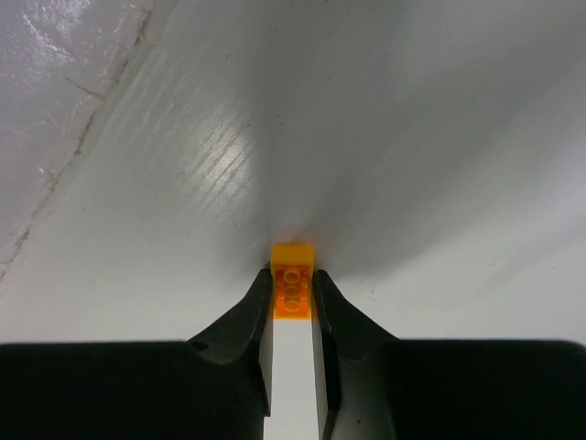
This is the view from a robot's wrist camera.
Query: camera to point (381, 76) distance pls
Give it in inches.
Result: 4.0 inches or so.
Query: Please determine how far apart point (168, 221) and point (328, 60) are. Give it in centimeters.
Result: Straight line: 7.7 centimeters.
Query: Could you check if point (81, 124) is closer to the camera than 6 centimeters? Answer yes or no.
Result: no
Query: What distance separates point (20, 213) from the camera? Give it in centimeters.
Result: I'd say 12.3 centimeters.
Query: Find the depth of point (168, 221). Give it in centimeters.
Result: About 13.0 centimeters from the camera.
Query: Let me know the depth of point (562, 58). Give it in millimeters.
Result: Estimated at 98 millimeters.
